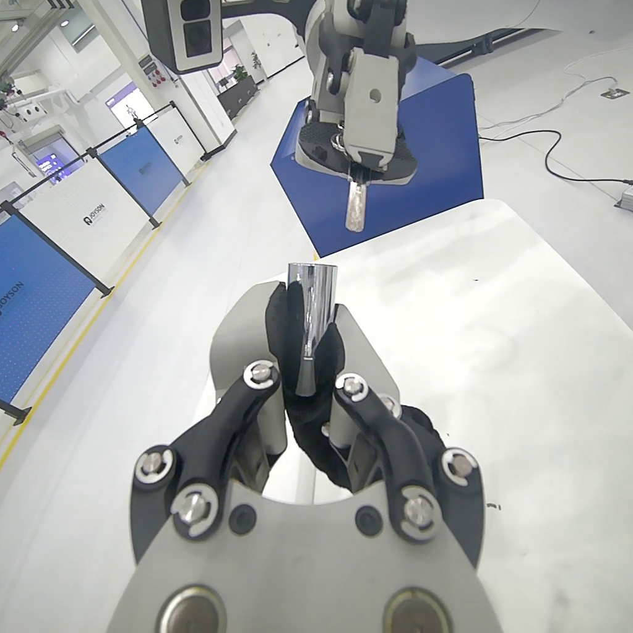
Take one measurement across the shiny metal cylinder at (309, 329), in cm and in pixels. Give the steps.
Actual span: about 5.0 cm
Edges: (307, 396), (312, 264)
Span in pixels = sqrt((312 - 307)^2 + (396 - 264)^2) = 132 px
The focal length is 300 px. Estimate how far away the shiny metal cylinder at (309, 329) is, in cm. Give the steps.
Distance from the camera = focal length * actual span / span in pixels = 300 * 5.0 / 132 = 11.4 cm
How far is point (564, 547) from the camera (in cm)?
22.7
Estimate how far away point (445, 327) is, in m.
0.43
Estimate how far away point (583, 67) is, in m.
2.03
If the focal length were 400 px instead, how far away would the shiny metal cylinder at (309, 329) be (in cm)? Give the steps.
Distance from the camera = focal length * actual span / span in pixels = 400 * 5.0 / 132 = 15.2 cm
